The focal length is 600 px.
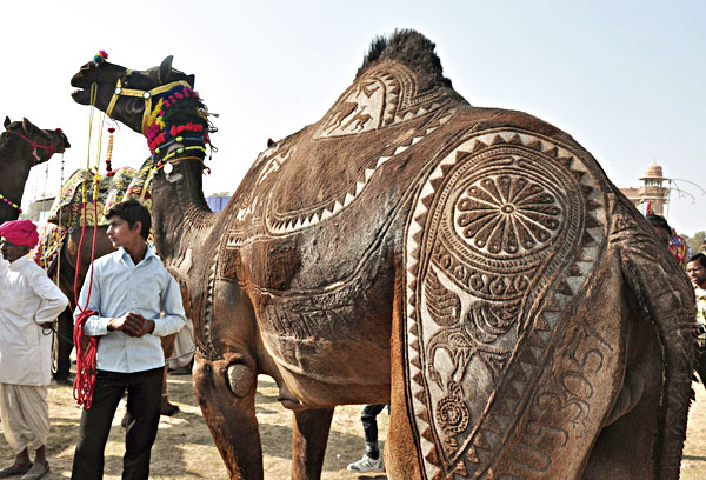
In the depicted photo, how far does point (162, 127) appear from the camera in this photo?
429cm

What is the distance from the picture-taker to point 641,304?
181cm

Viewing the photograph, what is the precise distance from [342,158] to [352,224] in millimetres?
425

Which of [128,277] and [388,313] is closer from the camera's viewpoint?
[388,313]

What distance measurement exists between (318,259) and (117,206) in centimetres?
156

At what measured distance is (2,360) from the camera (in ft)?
15.3

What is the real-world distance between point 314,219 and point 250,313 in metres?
0.83

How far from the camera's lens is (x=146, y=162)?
5527 mm

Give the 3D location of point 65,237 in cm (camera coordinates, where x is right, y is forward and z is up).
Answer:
(-380, 793, 4)

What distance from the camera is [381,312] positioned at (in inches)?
86.1

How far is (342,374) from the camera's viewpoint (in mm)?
2545

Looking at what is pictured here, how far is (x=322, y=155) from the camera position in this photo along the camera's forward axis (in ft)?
9.09

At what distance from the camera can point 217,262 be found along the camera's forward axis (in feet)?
10.6

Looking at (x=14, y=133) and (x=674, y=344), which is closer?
(x=674, y=344)

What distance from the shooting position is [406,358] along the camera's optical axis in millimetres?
1997

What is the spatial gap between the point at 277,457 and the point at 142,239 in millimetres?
2791

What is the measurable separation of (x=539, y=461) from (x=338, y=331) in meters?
0.89

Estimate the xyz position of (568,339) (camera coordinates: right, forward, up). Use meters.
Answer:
(0.64, 1.79, -0.30)

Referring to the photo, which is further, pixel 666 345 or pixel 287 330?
pixel 287 330

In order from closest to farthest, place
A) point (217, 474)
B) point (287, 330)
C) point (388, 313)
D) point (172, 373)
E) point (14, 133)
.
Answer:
point (388, 313) < point (287, 330) < point (217, 474) < point (14, 133) < point (172, 373)

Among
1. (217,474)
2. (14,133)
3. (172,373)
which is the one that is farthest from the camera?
(172,373)

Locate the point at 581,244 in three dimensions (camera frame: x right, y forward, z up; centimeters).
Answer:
(71, 185, -1)

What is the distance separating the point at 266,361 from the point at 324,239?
1.02m
